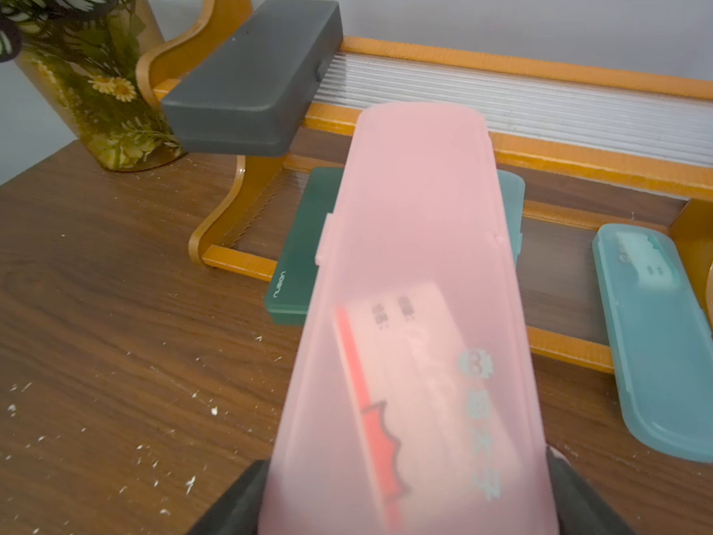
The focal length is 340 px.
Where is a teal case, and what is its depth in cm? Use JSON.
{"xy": [676, 396], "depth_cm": 24.4}
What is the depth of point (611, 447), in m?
0.265
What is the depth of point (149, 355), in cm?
31.9
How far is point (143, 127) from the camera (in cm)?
45.0
